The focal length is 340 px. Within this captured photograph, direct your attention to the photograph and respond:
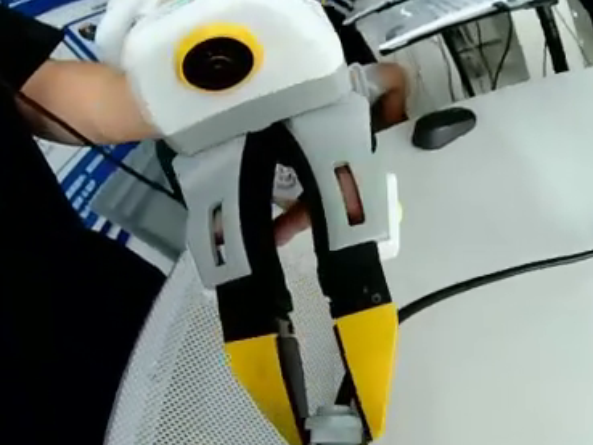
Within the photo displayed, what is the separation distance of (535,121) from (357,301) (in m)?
0.42

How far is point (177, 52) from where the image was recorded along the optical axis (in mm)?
90

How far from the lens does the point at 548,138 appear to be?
1.070 feet

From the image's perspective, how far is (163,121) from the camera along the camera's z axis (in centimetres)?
11.5

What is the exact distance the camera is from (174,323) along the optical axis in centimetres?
25.1

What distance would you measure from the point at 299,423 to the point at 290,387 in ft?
0.05

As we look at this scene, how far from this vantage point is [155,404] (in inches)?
8.27

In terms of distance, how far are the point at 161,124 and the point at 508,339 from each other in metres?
0.26

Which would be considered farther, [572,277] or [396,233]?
[572,277]

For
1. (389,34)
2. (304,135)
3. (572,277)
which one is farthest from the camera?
(389,34)

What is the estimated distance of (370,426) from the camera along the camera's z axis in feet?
0.33

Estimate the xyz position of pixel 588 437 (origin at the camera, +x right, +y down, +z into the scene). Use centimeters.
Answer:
(19.1, 12.8, 12.4)

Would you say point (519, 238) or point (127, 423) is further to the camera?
point (519, 238)

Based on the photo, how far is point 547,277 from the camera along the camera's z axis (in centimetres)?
22.6

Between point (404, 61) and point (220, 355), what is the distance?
5.859 feet

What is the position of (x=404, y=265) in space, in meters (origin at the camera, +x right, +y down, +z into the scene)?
(0.108, 0.042, 0.329)

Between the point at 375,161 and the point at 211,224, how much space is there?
0.07 meters

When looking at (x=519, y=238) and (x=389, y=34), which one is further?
(x=389, y=34)

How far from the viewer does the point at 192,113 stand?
0.377ft

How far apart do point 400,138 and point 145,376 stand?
1.526 feet

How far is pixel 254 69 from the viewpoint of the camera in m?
0.10

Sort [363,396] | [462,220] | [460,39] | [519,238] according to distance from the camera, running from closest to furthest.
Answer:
[363,396] → [519,238] → [462,220] → [460,39]

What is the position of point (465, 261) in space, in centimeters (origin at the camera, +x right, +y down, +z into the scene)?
(15.7, 3.1, 28.9)
